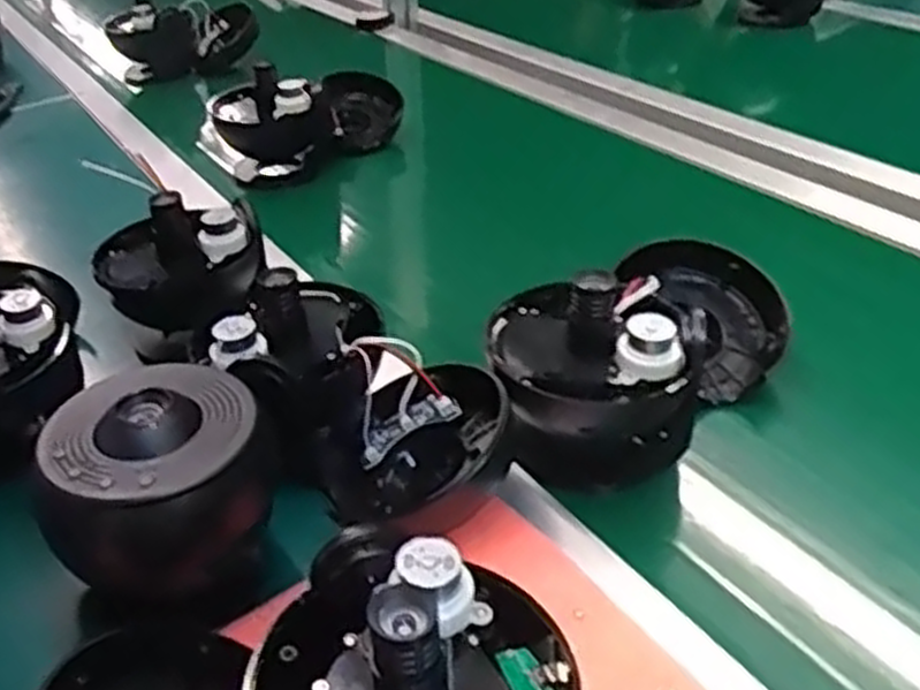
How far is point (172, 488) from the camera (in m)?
0.398
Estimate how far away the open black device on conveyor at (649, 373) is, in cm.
56.0
